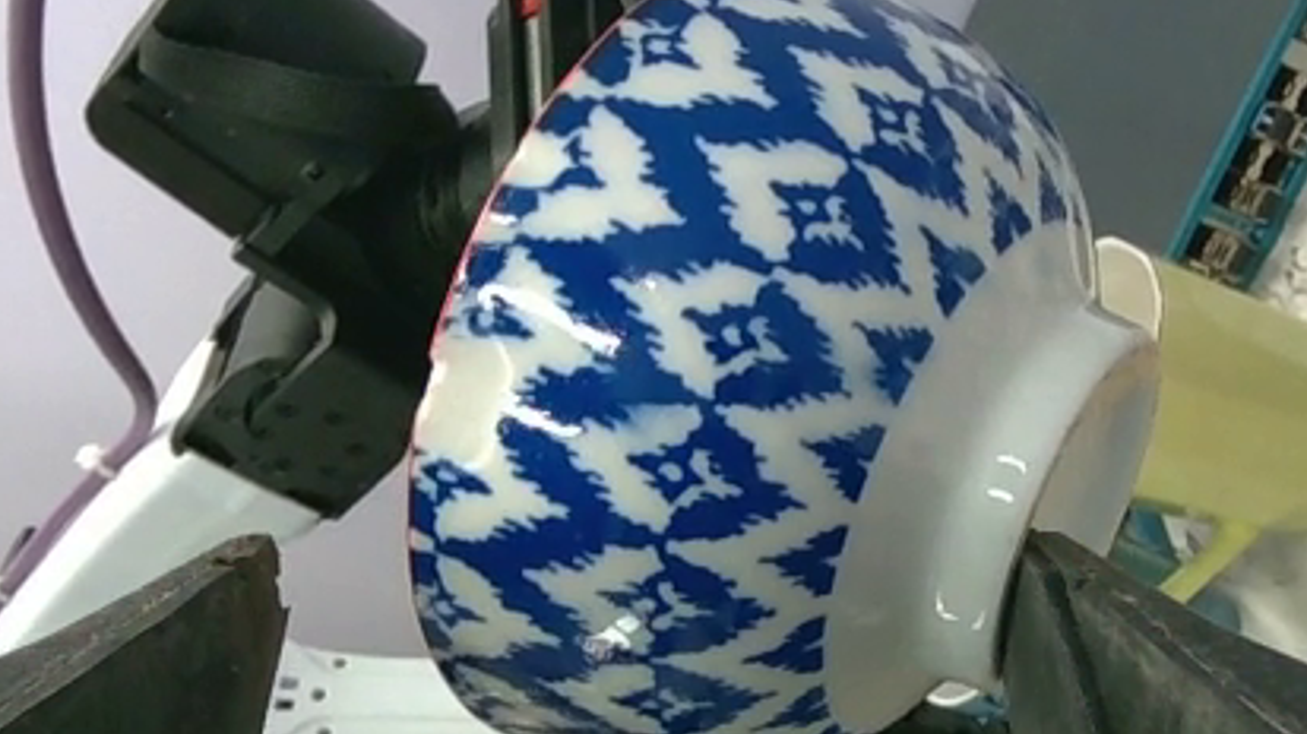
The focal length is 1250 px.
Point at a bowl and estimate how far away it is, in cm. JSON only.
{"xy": [783, 359], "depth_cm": 12.0}
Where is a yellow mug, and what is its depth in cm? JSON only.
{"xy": [1273, 422], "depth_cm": 39.5}
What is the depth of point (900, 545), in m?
0.130
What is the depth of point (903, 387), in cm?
12.4
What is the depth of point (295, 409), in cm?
35.3
